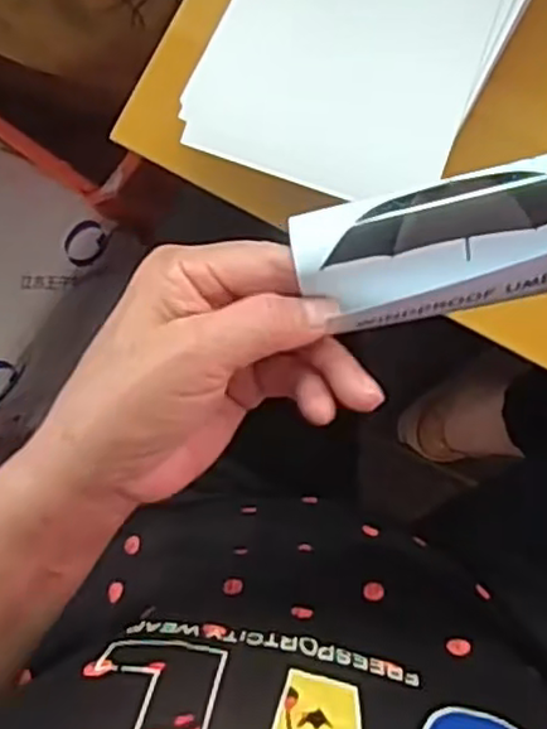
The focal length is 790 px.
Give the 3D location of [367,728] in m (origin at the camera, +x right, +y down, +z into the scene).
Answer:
(0.029, 0.112, 0.272)

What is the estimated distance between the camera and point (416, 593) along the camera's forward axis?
0.388 m

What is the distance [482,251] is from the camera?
275 mm

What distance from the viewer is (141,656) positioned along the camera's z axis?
0.281 metres

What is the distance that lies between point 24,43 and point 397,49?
0.381m

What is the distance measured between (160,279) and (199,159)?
130mm

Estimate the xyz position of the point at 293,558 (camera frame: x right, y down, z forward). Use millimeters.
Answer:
(9, 92, 413)

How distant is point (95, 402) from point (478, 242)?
14.3 cm

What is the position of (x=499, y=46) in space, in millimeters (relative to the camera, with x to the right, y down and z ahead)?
(106, -150, 354)

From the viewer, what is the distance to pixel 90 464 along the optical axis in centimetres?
27.5

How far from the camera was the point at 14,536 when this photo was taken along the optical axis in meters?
0.294

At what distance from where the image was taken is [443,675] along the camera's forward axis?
30.8cm

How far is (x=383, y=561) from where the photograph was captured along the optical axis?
420mm

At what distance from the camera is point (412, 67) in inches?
14.12

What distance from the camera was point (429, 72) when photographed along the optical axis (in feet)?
1.172
